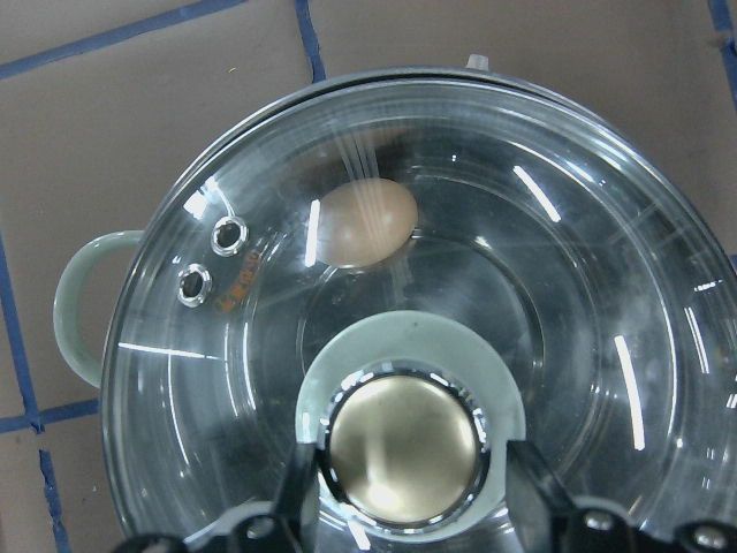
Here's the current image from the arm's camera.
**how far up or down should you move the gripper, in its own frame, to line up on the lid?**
86 mm up relative to the gripper axis.

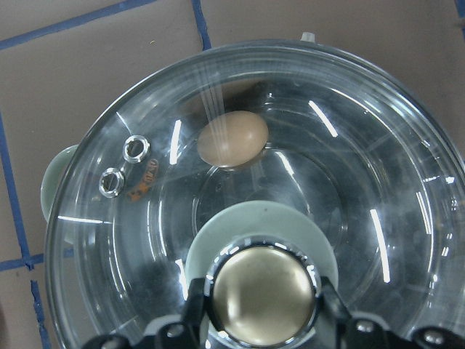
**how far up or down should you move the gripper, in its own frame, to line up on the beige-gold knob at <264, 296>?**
12 mm up relative to the gripper axis.

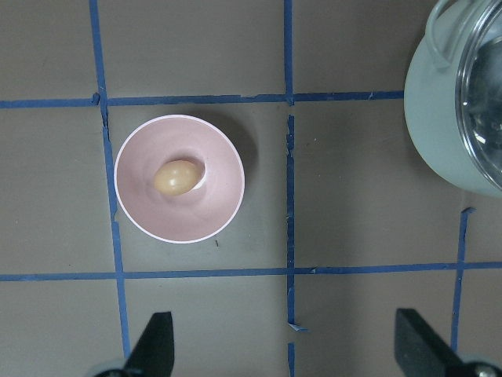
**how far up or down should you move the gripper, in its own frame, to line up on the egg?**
42 mm up relative to the gripper axis.

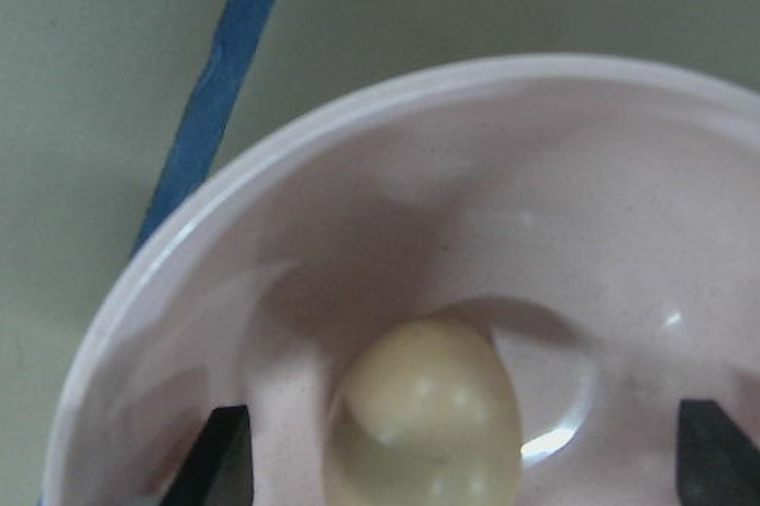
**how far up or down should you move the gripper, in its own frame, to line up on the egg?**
3 mm down relative to the gripper axis.

